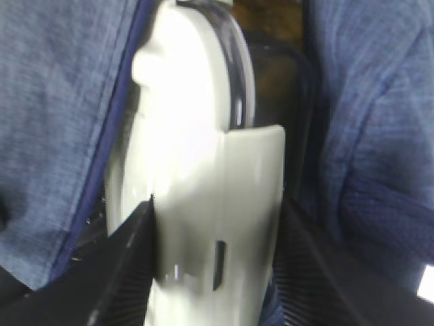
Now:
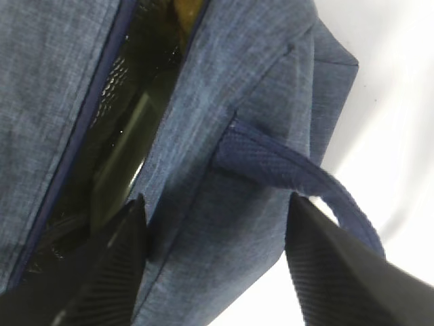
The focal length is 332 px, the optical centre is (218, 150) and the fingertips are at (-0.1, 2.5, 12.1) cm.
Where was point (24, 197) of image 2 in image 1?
[66, 175]
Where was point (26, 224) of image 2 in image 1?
[70, 207]
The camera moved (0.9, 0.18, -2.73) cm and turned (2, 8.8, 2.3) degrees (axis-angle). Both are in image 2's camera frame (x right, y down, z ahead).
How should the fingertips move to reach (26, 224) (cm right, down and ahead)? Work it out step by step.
Same point in image 1: (70, 207)
Lens distortion: small
Without the rotation = (70, 207) rotated by (-2, -8.8, -2.3) degrees = (5, 232)
Shift in x = 5 - 26 = -21 px
Pixels from centre = 5 - 218 = -213 px
Depth = (focal length · move right - pixels from centre · move ahead) / shift = (332 · 0.9 - (-213) · (-2.73)) / (-21) = (298.8 - 581.49) / (-21) = -282.69 / (-21) = 13.5 cm
Right of the camera = (x - centre x) · depth / focal length = (26 - 218) · 13.5 / 332 = -7.8 cm
Down from the camera = (y - centre y) · depth / focal length = (224 - 150) · 13.5 / 332 = 3.0 cm
Offset = (right, down, depth) - fingertips = (-7.8, 3.0, 13.5) - (-0.1, 2.5, 12.1) = (-7.7, 0.5, 1.4) cm
Between the fingers? no
